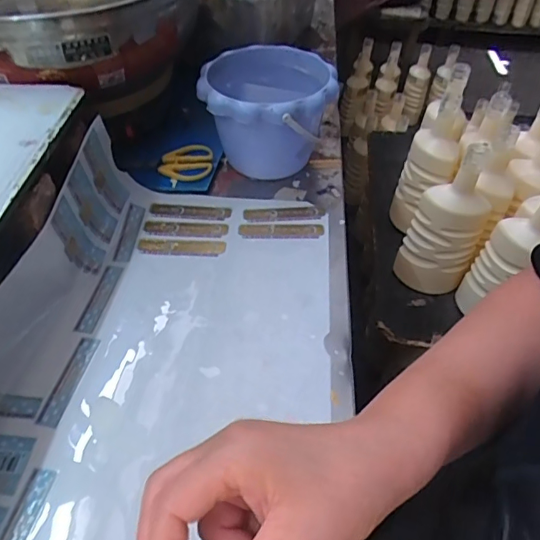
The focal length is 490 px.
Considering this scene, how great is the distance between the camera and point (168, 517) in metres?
0.220

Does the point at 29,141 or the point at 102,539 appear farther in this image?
the point at 29,141

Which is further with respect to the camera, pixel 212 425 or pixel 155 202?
pixel 155 202

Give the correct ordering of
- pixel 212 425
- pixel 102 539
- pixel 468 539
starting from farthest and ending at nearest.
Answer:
pixel 212 425
pixel 102 539
pixel 468 539

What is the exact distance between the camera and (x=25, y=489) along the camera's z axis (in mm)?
358

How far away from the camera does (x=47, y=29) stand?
451mm

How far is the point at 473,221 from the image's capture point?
0.725 m

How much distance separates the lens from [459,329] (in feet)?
1.090

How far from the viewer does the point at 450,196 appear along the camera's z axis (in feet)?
2.305

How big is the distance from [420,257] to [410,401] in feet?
1.840

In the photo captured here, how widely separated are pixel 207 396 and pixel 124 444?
73mm

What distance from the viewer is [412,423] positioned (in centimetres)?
25.0

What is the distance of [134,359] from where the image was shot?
424 mm

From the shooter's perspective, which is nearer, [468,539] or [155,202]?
[468,539]

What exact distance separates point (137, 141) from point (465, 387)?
0.490 meters

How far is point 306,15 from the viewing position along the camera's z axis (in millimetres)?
837

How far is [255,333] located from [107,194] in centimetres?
22.7

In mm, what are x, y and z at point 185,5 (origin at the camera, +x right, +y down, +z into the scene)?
(-92, -290, 541)

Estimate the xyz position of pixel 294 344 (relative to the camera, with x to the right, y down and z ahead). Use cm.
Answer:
(2.2, 6.6, 44.0)

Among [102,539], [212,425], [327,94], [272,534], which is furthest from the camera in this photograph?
[327,94]

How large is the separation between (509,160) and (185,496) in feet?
2.616

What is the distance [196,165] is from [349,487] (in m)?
0.462

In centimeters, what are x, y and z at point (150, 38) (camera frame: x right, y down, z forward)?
(-12.4, -24.2, 51.5)
